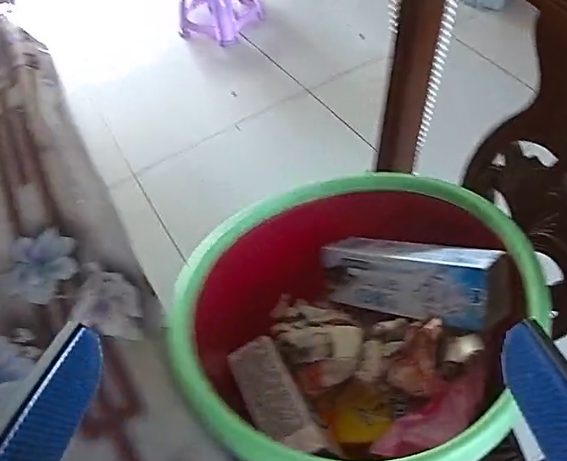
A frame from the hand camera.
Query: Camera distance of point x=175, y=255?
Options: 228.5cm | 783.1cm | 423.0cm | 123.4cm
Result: 123.4cm
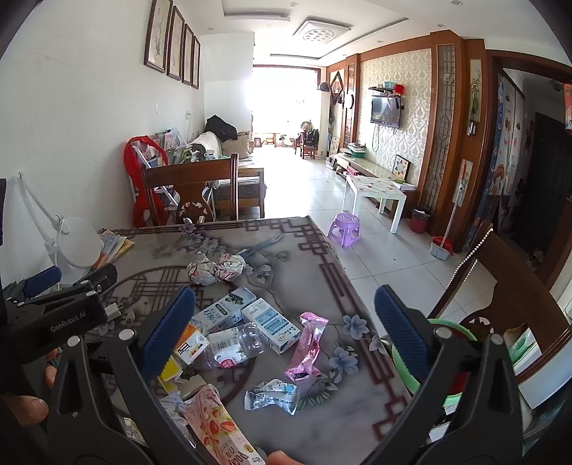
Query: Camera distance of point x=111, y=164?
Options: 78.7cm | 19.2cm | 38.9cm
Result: 78.7cm
